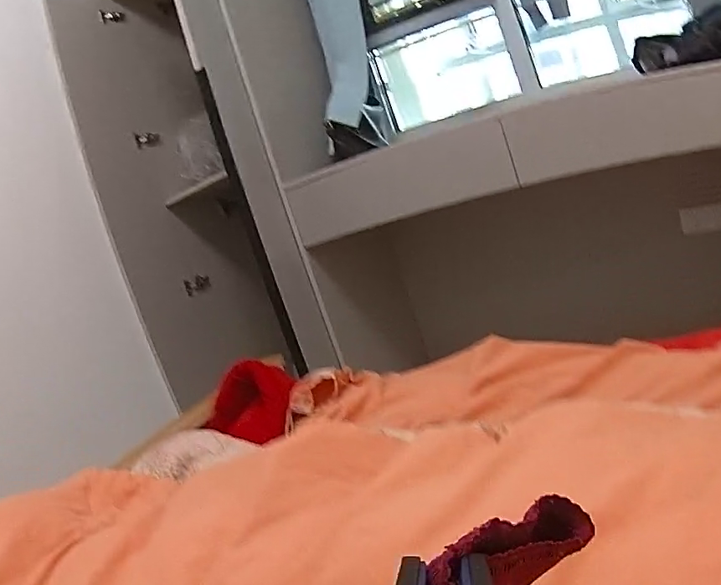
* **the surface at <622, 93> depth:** 1.4 metres
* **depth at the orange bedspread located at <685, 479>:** 0.4 metres
